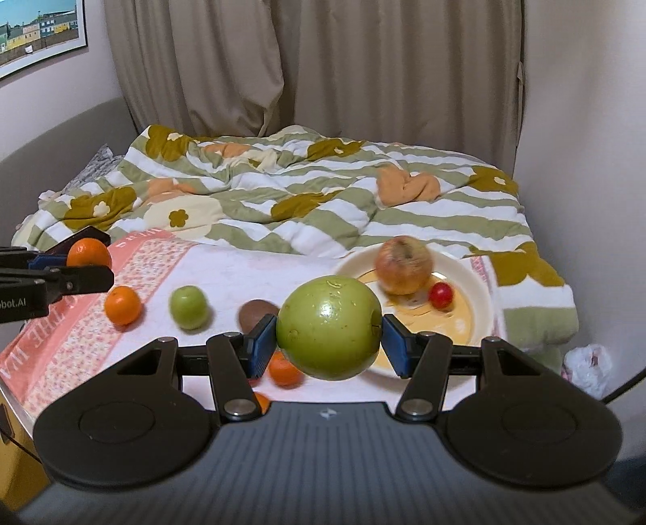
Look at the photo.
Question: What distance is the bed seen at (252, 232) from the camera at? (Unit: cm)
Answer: 81.4cm.

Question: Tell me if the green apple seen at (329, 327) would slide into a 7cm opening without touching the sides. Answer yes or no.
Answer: Yes.

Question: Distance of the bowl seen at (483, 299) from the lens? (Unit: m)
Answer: 0.322m.

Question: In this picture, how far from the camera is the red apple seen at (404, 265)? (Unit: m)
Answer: 0.329m.

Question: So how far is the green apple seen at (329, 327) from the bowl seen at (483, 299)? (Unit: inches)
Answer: 11.0in.

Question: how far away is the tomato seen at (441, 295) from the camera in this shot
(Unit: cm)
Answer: 33.4cm.

